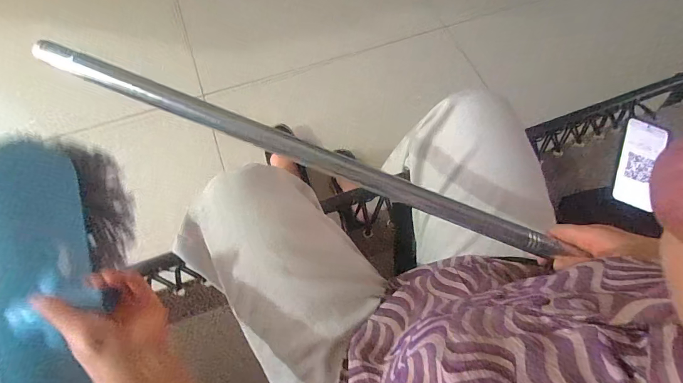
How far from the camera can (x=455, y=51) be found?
113.7 cm

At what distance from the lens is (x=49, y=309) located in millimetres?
333

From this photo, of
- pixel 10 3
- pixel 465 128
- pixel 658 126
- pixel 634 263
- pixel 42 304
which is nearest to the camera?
pixel 634 263

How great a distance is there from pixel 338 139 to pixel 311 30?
76.9 centimetres

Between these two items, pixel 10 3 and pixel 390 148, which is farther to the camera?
pixel 10 3

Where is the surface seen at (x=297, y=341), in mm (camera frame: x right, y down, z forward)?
(-53, 181, 428)

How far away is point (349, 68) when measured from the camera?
1093mm

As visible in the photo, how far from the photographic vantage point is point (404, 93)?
1.09 m

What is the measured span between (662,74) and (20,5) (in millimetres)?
2028

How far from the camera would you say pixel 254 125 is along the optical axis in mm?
371

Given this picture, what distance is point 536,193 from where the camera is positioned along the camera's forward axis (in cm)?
49.0

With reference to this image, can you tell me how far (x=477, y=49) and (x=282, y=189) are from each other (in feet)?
3.06

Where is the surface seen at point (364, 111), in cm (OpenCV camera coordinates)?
(6.9, -23.4, 105.0)

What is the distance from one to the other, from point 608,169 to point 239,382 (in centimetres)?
68.5

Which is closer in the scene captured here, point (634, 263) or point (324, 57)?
point (634, 263)

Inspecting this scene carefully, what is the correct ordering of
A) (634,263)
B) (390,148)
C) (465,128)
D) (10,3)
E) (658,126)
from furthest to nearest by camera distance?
1. (10,3)
2. (390,148)
3. (658,126)
4. (465,128)
5. (634,263)

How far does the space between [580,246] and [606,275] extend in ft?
0.41

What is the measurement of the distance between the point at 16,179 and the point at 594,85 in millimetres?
1348

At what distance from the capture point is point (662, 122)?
0.60m

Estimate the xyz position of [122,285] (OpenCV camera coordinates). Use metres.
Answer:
(-0.227, 0.098, 0.370)

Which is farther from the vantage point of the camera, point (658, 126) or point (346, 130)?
point (346, 130)

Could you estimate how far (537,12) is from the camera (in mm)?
1105

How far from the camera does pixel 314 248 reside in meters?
0.46
